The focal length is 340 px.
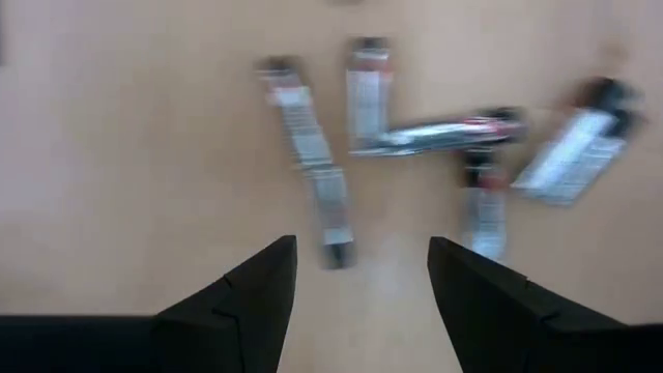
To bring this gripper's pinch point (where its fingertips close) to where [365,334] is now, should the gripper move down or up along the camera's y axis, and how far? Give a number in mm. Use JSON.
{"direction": "down", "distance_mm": 49}

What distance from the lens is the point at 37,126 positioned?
0.136 metres

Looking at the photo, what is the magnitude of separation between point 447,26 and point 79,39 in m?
0.140

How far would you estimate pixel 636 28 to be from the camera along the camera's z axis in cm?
12.2

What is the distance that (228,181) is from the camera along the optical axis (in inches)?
5.50

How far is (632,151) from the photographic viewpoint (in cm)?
13.2

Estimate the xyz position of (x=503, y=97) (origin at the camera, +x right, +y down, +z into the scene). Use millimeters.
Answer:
(66, -35, 129)

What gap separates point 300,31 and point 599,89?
111 millimetres

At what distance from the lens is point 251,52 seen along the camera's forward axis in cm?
12.7

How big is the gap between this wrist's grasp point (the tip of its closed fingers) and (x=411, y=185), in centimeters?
4.1

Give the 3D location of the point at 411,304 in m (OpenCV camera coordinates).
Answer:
(0.035, 0.052, 0.151)

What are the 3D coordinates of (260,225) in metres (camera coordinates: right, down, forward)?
(-0.031, 0.016, 0.144)

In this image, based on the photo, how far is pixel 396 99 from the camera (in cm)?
13.0

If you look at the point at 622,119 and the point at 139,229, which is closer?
the point at 622,119

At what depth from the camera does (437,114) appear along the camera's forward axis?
0.131m

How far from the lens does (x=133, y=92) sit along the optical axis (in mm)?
132

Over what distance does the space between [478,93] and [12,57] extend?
0.181 metres

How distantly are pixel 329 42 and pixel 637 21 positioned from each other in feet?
0.367

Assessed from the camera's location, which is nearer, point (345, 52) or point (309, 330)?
point (345, 52)

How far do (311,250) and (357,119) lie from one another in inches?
2.31

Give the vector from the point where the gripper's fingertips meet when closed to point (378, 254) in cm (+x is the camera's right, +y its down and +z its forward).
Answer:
(0.9, 1.0, 3.6)

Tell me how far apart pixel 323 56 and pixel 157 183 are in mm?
86

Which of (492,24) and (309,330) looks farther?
(309,330)

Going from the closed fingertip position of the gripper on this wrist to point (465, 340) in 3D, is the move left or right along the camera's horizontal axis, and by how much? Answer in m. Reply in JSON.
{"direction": "right", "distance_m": 0.022}

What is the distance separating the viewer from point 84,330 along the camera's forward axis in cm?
3.5
